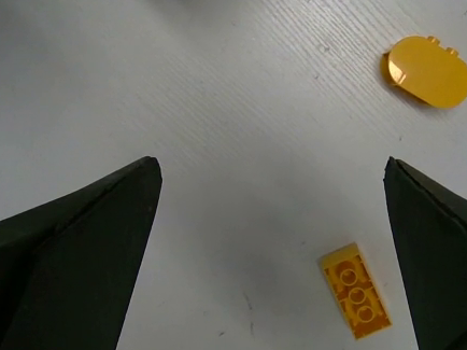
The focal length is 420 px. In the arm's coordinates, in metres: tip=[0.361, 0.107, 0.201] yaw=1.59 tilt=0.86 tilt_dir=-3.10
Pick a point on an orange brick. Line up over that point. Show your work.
Orange brick: at (354, 302)
Going straight down, the gripper lands at: (286, 133)
Gap right in the picture ~ 0.054 m
Gap up in the picture ~ -0.128 m
Picture right, in the arm's axes = (cos(yaw), sin(yaw)) = (cos(1.59), sin(1.59)) = (-0.019, 1.000)
Picture up, in the arm's axes = (-sin(yaw), cos(yaw)) = (-1.000, -0.019)
Move = gap right * picture right + gap up * picture up = 0.054 * (-0.019, 1.000) + (-0.128) * (-1.000, -0.019) = (0.127, 0.056) m
Goal = tip + move = (0.361, 0.107) + (0.127, 0.056) = (0.488, 0.163) m
Length of the move = sqrt(0.127**2 + 0.056**2) = 0.139 m
Already lined up (within 0.02 m)? 0.139 >= 0.02, so no
